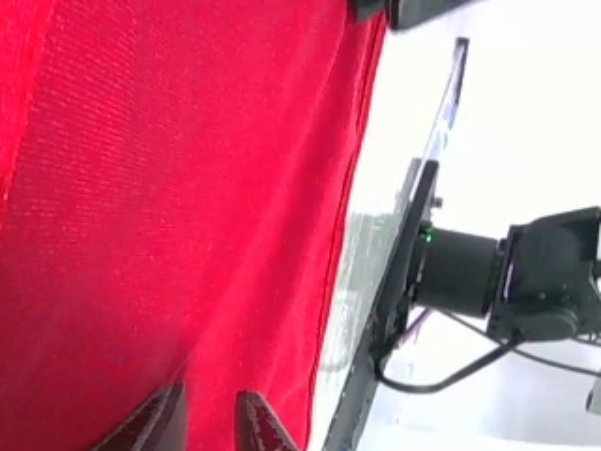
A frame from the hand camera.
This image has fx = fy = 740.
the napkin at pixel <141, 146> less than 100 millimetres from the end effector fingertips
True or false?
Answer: true
